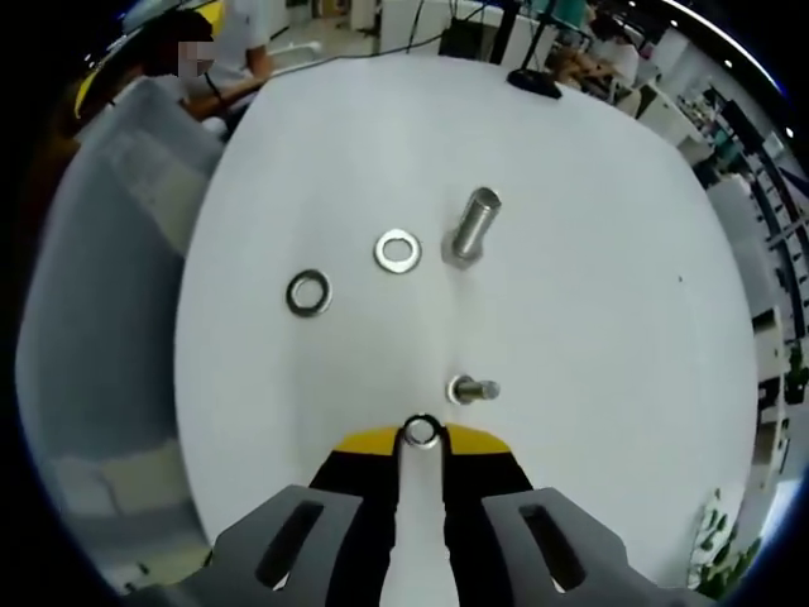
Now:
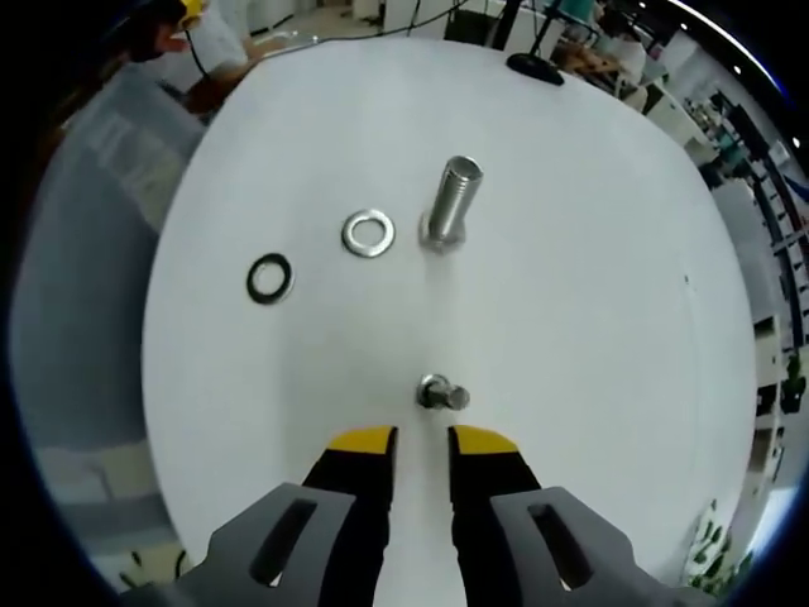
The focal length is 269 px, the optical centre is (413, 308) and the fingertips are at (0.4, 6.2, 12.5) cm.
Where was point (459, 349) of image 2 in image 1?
[482, 353]
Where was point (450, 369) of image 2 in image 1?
[475, 371]
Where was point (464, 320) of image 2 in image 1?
[485, 327]
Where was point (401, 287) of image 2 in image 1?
[429, 300]
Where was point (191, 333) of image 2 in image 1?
[228, 344]
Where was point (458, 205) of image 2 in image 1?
[479, 228]
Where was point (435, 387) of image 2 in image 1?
[464, 385]
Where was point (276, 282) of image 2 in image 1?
[315, 296]
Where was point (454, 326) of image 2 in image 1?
[476, 333]
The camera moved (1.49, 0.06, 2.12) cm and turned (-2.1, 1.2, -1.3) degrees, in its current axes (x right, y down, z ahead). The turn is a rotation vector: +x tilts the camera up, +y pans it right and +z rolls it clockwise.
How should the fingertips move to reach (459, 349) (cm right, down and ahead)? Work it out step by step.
Match in image 1: (482, 353)
Lens distortion: too large to triangulate
Depth by eye ≈ 15.9 cm
Right of the camera = (x - centre x) × depth / focal length = (459 - 413) × 15.9 / 269 = 2.7 cm
Down from the camera = (y - centre y) × depth / focal length = (349 - 308) × 15.9 / 269 = 2.4 cm
From the fingertips = (right, down, depth) - fingertips = (2.7, 2.4, 15.9) - (0.4, 6.2, 12.5) = (2.3, -3.8, 3.4) cm
Between the fingers? no
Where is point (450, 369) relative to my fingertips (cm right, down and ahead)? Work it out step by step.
Match in image 1: (475, 371)
Lens distortion: too large to triangulate
Depth by eye ≈ 15.5 cm
Right of the camera = (x - centre x) × depth / focal length = (450 - 413) × 15.5 / 269 = 2.1 cm
Down from the camera = (y - centre y) × depth / focal length = (369 - 308) × 15.5 / 269 = 3.5 cm
From the fingertips = (right, down, depth) - fingertips = (2.1, 3.5, 15.5) - (0.4, 6.2, 12.5) = (1.7, -2.7, 3.0) cm
Between the fingers? no
